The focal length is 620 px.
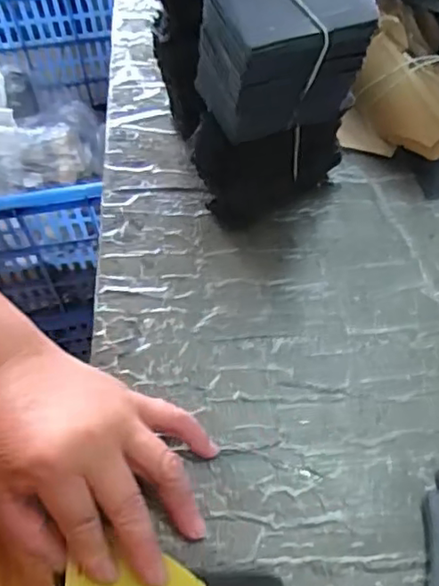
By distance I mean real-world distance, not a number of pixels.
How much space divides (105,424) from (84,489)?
0.112ft

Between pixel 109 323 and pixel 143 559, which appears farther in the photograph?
pixel 109 323

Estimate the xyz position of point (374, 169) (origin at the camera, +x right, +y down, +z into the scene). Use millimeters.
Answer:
(131, -104, 508)

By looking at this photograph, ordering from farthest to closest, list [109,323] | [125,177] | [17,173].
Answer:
[17,173], [125,177], [109,323]

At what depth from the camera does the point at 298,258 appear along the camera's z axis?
471mm

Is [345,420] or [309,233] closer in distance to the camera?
[345,420]

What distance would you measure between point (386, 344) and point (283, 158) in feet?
0.50

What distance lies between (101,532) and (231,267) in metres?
0.20

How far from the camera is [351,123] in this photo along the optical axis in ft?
1.66

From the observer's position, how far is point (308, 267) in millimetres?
467

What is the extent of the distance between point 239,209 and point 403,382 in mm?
176

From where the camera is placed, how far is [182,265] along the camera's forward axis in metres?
0.46

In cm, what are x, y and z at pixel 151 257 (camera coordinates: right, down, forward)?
(-4.9, -2.8, 46.7)

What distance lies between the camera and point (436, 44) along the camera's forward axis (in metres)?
0.47

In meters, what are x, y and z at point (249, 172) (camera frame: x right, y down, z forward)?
(0.022, -0.088, 0.444)

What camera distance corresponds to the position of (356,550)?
37.9cm

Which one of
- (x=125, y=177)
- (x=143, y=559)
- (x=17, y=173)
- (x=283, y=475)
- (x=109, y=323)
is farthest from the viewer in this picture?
(x=17, y=173)

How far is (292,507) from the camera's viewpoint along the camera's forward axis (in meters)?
0.39

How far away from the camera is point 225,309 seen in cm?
45.1

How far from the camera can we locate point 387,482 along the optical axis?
15.66 inches

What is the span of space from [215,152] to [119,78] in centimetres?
17.8

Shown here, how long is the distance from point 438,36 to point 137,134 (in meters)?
0.26

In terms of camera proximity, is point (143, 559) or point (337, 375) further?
point (337, 375)
